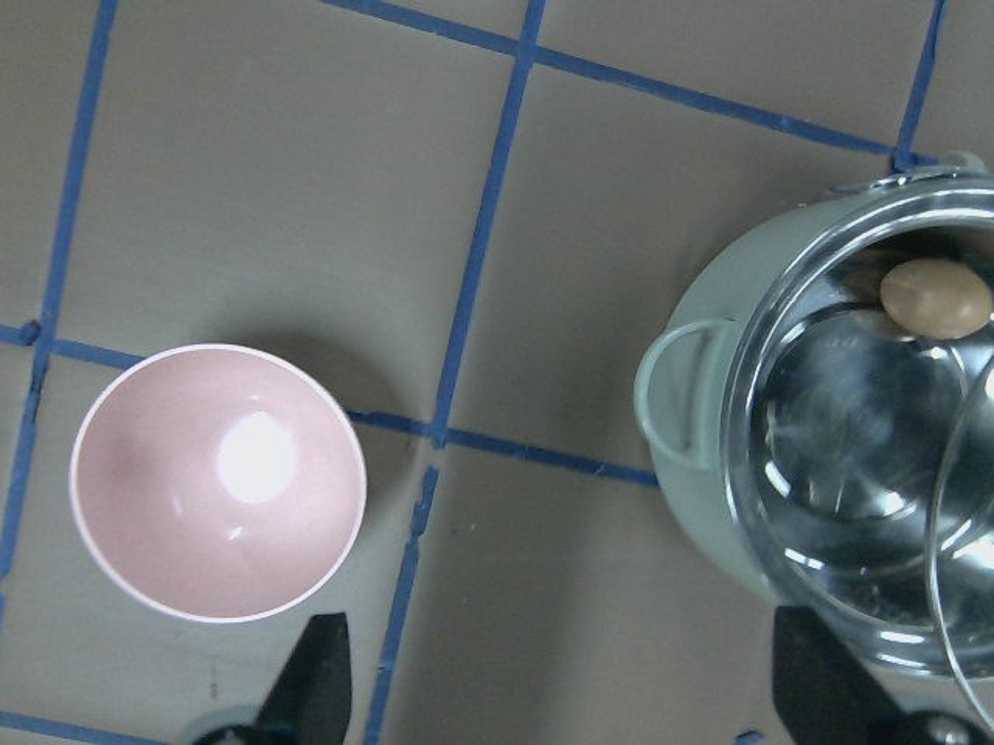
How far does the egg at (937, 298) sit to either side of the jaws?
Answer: It's 8.9 inches right.
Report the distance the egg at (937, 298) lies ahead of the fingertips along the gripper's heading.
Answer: About 9.4 inches along the axis.
